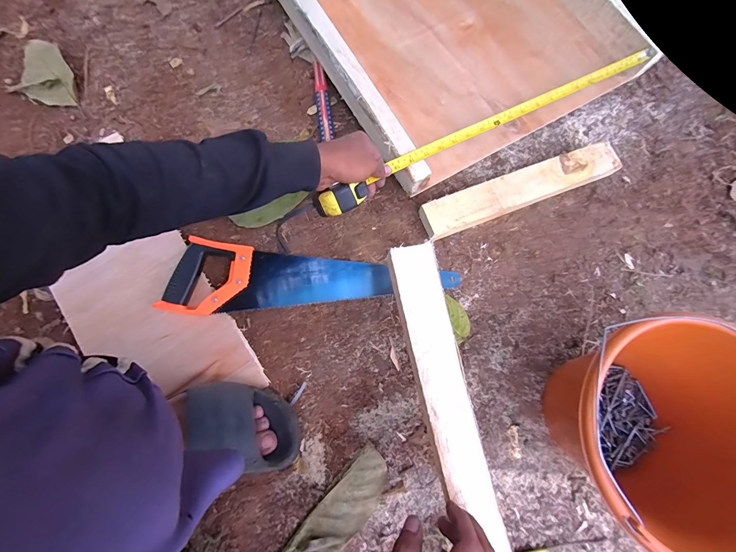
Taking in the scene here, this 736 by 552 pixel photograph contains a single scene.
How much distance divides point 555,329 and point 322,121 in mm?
529

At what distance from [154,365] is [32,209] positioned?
0.35 m

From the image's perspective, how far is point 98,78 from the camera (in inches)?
24.20

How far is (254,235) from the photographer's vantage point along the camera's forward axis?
549 mm

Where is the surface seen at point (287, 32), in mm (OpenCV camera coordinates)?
(-158, -479, 642)

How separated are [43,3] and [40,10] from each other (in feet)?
0.05

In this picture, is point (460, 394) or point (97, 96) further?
point (97, 96)

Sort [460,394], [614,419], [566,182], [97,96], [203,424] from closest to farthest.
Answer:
[460,394], [203,424], [614,419], [566,182], [97,96]

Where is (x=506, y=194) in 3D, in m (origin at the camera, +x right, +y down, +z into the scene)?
(0.228, -0.135, 0.538)

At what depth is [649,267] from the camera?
0.55m

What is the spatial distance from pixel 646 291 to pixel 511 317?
233 millimetres

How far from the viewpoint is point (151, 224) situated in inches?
12.16

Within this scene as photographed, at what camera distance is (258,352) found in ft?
1.66

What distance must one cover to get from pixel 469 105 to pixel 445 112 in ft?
0.14

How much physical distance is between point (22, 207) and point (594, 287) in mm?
682

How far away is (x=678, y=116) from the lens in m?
0.62

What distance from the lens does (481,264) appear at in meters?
0.54

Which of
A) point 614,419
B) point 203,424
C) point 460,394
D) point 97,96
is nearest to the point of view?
point 460,394

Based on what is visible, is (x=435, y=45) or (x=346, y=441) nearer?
(x=346, y=441)

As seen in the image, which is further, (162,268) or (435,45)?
(435,45)

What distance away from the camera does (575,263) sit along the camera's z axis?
55.2 cm

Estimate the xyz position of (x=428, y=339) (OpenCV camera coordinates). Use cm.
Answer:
(6.5, 6.9, 35.5)

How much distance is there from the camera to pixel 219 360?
0.49 m
